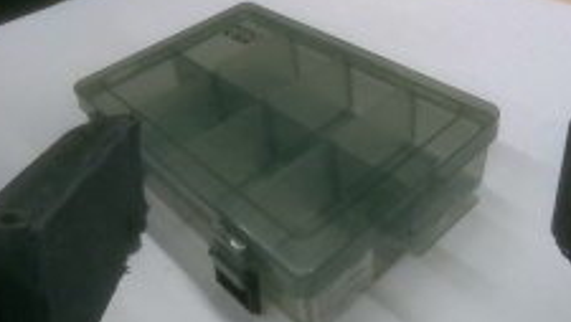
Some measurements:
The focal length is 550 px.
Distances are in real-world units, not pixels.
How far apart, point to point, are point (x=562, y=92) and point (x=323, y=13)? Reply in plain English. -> I get 20 centimeters.
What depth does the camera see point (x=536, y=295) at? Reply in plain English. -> Approximately 24 centimeters.
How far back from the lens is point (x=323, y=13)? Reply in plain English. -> About 45 centimeters.
